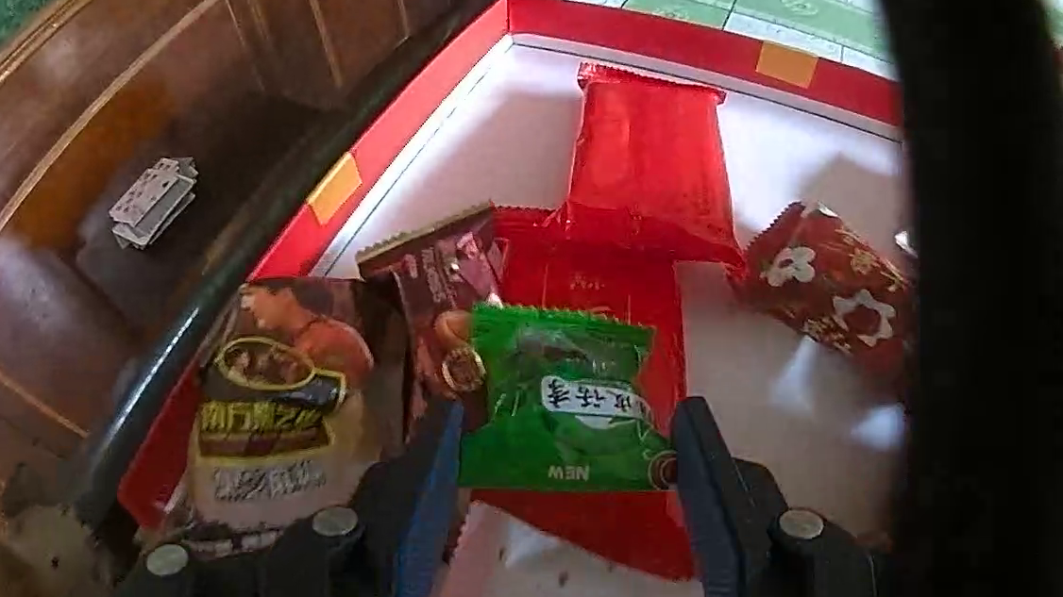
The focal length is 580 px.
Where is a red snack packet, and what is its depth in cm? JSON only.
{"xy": [651, 172], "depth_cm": 18.3}
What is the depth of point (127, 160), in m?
0.669
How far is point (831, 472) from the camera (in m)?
0.145
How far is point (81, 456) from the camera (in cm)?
14.6
